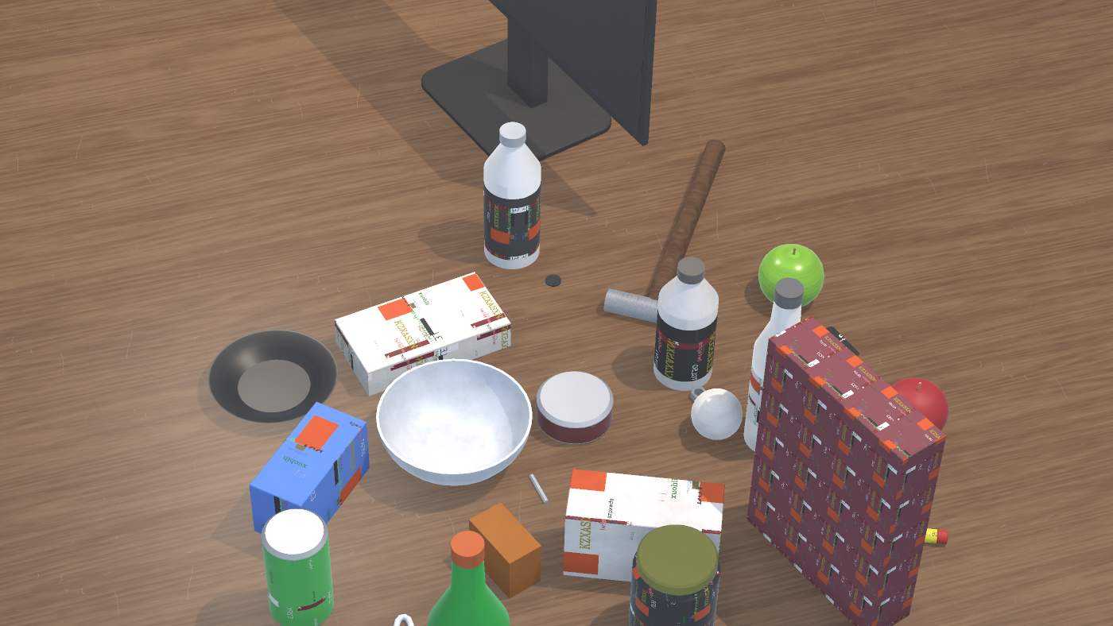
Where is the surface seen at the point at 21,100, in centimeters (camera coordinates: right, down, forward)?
(-68.1, -27.1, 293.6)

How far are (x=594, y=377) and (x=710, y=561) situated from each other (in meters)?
0.349

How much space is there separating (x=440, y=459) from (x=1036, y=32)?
1090mm

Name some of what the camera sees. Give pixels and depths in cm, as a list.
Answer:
- jar (674,578): 226.6 cm

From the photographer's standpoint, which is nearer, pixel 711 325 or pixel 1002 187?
pixel 711 325

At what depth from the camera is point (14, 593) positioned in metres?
2.380

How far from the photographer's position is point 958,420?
257.6cm

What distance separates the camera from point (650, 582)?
7.448 ft

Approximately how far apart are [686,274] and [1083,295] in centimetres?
53.1

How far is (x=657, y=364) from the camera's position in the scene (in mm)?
2596

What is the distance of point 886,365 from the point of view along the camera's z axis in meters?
2.635

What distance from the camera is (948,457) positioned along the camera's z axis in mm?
2537

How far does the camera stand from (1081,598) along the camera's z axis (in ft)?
7.880

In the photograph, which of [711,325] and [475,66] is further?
[475,66]

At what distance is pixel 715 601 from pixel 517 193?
22.92 inches

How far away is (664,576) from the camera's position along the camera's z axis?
2.268m

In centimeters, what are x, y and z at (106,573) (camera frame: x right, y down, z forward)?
(-46.9, 27.2, 240.1)

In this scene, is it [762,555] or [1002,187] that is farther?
[1002,187]
